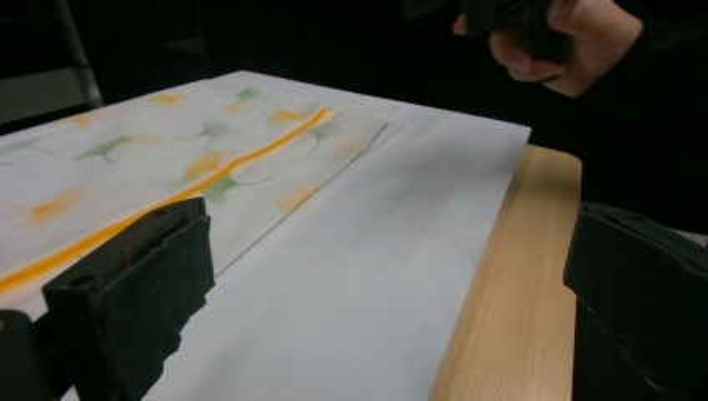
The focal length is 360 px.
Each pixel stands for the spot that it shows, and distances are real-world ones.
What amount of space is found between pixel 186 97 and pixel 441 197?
0.40 m

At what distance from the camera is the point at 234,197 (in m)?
0.30

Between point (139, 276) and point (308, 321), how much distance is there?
0.15 metres

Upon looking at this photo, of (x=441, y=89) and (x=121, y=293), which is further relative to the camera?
(x=441, y=89)

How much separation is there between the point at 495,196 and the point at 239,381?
25.9cm

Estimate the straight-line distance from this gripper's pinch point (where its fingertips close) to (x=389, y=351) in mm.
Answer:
111

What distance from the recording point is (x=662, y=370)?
0.07m

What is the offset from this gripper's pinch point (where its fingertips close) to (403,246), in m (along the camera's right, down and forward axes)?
(0.027, 0.028, 0.153)

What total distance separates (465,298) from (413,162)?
17.7cm

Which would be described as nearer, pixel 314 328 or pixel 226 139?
pixel 314 328

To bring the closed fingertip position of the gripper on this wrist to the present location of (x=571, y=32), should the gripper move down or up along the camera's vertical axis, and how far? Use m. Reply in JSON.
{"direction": "up", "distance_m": 0.129}

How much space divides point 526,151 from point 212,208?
0.38 m

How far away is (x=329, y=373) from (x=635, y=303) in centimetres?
14.5

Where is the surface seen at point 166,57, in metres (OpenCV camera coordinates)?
(-0.892, -0.681, 1.720)

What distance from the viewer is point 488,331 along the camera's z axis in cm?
22.5

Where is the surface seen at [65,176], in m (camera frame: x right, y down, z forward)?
(-0.258, -0.021, 0.323)

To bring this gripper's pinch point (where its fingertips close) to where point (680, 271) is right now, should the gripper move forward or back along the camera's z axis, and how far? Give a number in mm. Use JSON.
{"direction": "back", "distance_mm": 50}

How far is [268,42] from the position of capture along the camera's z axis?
0.92 metres

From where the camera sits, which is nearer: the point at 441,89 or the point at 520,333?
the point at 520,333

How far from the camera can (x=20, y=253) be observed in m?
0.24

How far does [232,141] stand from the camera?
0.40 m

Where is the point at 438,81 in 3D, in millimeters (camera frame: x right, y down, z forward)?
(169, -233, 707)

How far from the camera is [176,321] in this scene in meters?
0.08

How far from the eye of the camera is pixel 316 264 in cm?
24.5

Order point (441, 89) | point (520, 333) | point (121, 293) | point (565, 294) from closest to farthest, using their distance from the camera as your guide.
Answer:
point (121, 293)
point (520, 333)
point (565, 294)
point (441, 89)

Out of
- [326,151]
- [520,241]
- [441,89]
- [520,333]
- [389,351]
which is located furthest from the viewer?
[441,89]

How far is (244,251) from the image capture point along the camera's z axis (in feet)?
0.82
